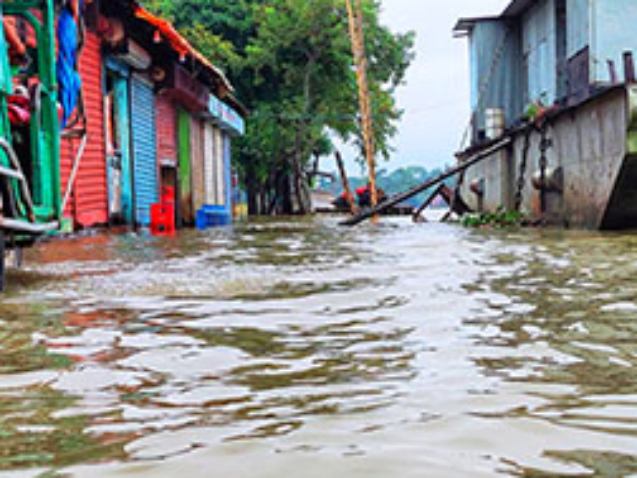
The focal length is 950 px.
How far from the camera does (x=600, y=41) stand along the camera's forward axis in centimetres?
1206

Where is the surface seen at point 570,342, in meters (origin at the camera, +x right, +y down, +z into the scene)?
(0.87, 0.36, 3.22)

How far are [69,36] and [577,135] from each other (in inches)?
245

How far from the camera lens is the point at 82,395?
2.67 m

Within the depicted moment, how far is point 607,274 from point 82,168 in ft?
26.7

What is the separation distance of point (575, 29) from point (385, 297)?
359 inches

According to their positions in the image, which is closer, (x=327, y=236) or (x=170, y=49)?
(x=327, y=236)

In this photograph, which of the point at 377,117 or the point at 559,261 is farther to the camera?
the point at 377,117

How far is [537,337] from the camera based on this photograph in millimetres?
3347

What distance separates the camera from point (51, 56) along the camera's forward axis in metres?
6.27

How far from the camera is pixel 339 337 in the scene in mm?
3565

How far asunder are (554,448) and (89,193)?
11.0 metres

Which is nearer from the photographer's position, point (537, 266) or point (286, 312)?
point (286, 312)

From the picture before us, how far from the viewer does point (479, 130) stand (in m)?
20.2

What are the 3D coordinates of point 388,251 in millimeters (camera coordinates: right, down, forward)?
(638, 111, 8484)

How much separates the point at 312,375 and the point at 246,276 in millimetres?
3426

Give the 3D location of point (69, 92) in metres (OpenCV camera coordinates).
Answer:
(-1.69, -1.02, 6.89)

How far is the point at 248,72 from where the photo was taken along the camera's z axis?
24926mm

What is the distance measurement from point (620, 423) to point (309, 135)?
2414cm

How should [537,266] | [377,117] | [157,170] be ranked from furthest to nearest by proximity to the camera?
[377,117]
[157,170]
[537,266]

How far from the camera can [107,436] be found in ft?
7.30

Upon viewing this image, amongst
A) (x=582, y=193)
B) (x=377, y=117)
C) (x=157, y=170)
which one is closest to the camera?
(x=582, y=193)

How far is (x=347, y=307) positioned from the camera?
4.46 metres
